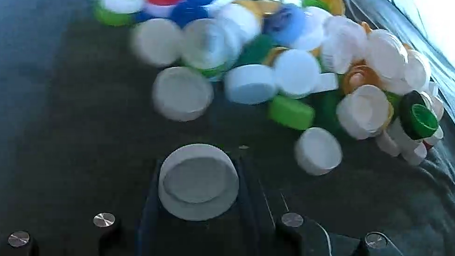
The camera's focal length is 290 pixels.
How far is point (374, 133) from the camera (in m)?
0.172
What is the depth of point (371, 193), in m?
0.162
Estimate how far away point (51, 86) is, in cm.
15.2
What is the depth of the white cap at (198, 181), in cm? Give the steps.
True size: about 3.1 cm
Endpoints: (198, 143), (198, 221)
Size in pixels = 221 - 143 = 78 px
Distance = focal length * true size / size in pixels = 290 * 3.1 / 78 = 11.5 cm
